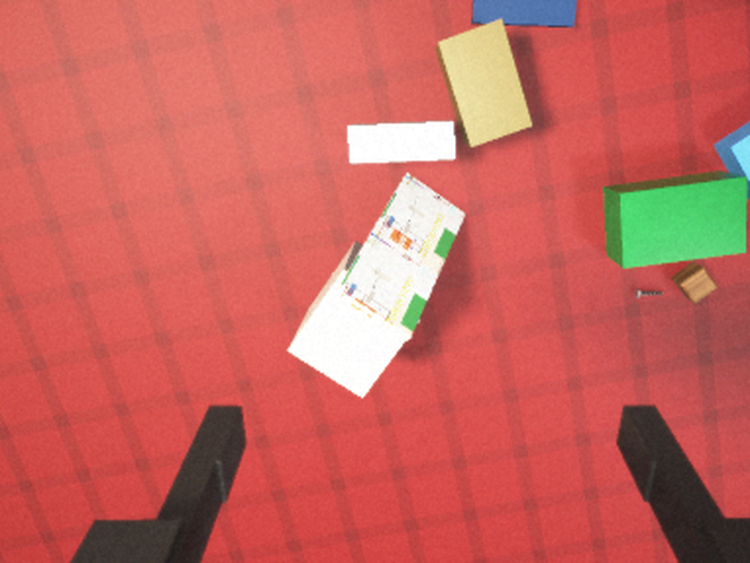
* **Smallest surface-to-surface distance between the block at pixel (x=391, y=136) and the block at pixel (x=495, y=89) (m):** 0.005
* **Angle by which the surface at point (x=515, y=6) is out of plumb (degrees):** 90
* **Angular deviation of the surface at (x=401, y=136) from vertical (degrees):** 90
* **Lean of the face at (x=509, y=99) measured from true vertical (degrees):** 90
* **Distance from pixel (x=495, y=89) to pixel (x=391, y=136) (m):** 0.067
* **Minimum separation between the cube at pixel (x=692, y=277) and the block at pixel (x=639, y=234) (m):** 0.012
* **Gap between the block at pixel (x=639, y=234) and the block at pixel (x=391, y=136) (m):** 0.109
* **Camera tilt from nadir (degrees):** 16
